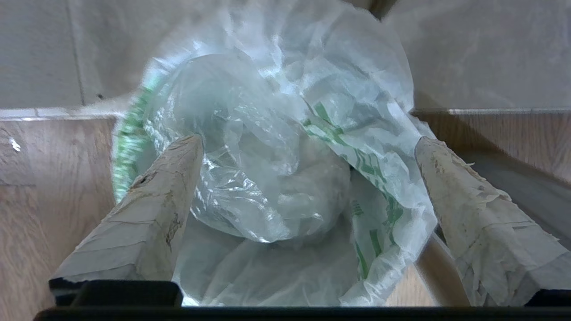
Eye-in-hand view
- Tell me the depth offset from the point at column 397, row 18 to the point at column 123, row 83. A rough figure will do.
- 8 centimeters
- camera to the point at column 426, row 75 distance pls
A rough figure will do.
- 43 centimeters
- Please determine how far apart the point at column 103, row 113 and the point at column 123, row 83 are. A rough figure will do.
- 7 centimeters
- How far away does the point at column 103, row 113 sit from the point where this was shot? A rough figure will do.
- 52 centimeters
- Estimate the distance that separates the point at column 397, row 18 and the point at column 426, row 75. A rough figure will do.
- 9 centimeters
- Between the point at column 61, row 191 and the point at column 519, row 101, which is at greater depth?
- The point at column 61, row 191
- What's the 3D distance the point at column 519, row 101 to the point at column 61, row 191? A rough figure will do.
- 82 centimeters
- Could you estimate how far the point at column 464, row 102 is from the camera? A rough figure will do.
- 43 centimeters
